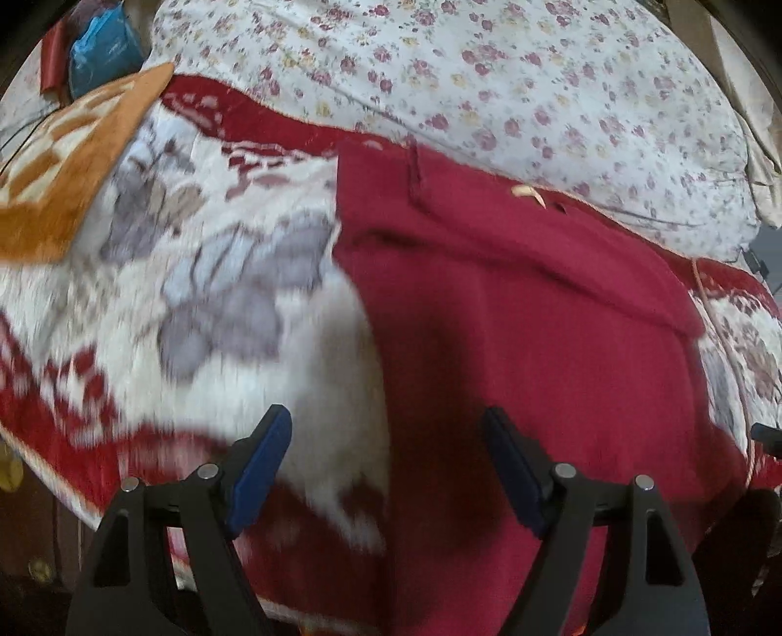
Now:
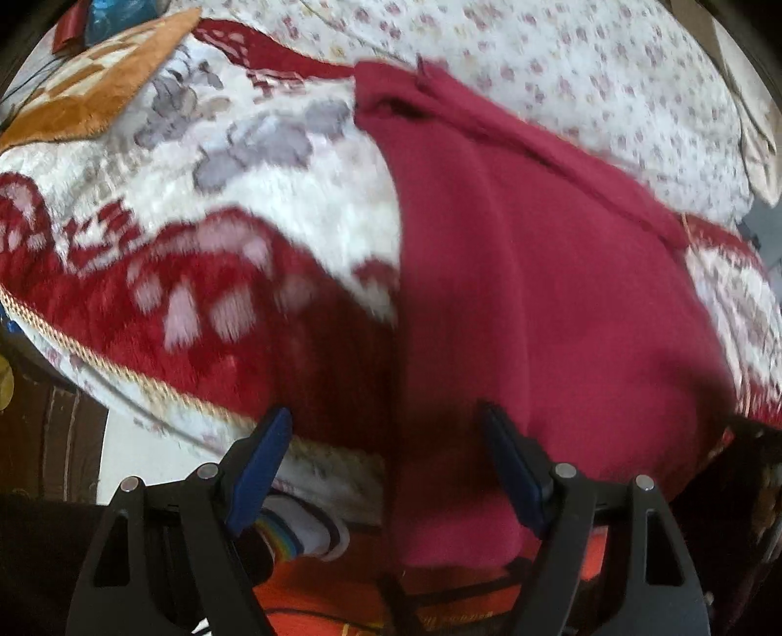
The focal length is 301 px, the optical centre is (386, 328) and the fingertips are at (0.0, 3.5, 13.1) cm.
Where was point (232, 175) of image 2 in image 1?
[197, 364]
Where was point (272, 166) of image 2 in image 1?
[238, 363]
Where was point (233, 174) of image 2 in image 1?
[198, 362]
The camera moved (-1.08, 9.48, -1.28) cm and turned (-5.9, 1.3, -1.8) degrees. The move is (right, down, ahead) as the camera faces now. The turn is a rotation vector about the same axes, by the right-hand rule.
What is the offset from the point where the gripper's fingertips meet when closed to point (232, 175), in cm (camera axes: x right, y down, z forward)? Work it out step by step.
Same point in image 1: (197, 364)
Lens distortion: too large to triangulate
Depth ≈ 15.0 cm
Right of the camera ≈ -9.5 cm
Down from the camera ≈ -9.4 cm
Offset = (right, down, depth) - fingertips = (-9.5, -9.4, 15.0) - (0.0, 3.5, 13.1) = (-9.5, -12.9, 1.9) cm
Between the fingers? no
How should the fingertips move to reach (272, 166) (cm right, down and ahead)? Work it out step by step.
Same point in image 1: (238, 363)
Lens distortion: too large to triangulate
Depth ≈ 15.4 cm
Right of the camera ≈ -6.9 cm
Down from the camera ≈ -9.8 cm
Offset = (right, down, depth) - fingertips = (-6.9, -9.8, 15.4) - (0.0, 3.5, 13.1) = (-6.9, -13.3, 2.3) cm
Between the fingers? no
